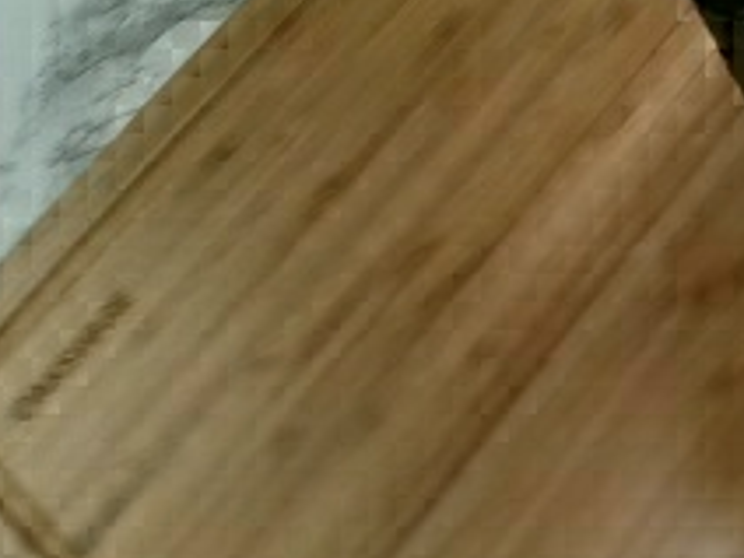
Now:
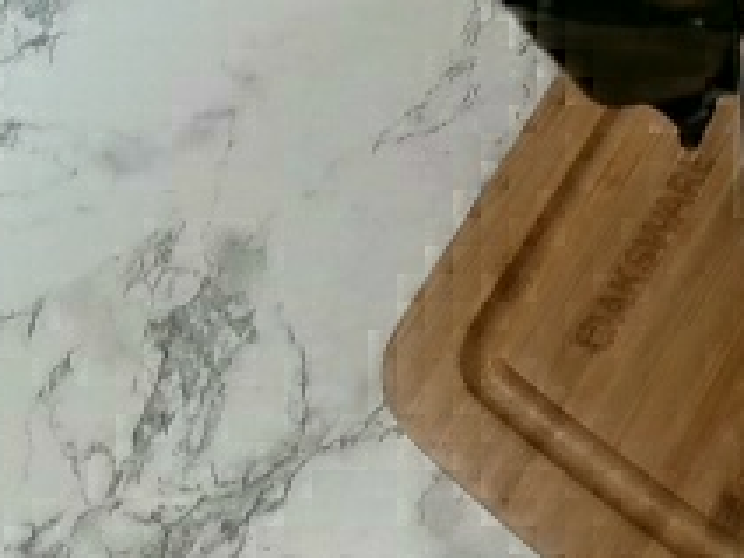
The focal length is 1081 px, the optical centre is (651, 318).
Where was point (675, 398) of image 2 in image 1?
[66, 459]
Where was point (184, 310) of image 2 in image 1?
out of view
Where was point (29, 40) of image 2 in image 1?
out of view
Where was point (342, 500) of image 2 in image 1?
out of view
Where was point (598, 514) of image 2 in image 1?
out of view
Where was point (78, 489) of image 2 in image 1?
out of view
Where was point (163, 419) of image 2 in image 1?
out of view
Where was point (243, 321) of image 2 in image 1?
out of view
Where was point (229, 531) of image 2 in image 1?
out of view
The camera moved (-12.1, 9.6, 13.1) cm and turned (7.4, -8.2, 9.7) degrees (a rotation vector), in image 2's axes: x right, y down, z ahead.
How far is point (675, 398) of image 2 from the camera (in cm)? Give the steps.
Same point in image 1: (66, 459)
Lens distortion: small
Corrected for the turn = (66, 459) rotated by (-7.4, 8.2, -9.7) degrees = (280, 672)
Shift in x = 280 − 675 = -395 px
Pixels from centre = 280 − 651 = -371 px
Depth = (focal length × move right − pixels from centre × move ahead) ÷ shift = (1081 × (-12.1) − (-371) × 13.1) ÷ (-395) = (-13080.1 − (-4860.1)) ÷ (-395) = -8220 ÷ (-395) = 20.8 cm
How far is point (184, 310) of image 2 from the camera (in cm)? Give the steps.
Same point in image 1: out of view, so can't triangulate
Depth by eye ≈ 26.4 cm
